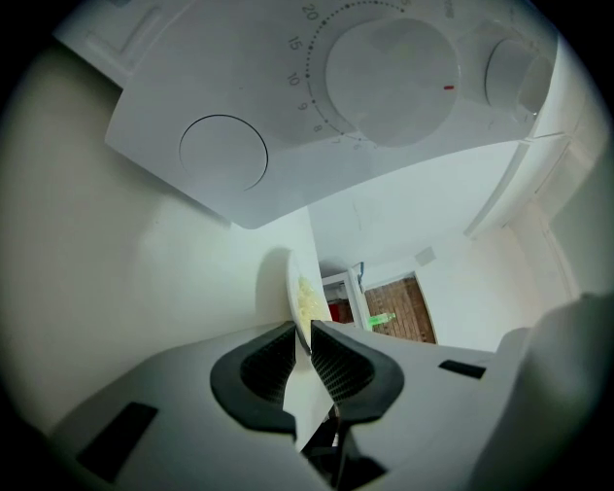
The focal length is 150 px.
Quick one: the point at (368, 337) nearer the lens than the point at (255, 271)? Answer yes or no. Yes
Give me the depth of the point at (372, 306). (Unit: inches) 66.2 in
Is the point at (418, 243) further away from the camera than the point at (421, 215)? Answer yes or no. Yes
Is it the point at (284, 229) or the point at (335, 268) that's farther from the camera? The point at (335, 268)
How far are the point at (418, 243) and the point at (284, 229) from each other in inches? 60.7 in
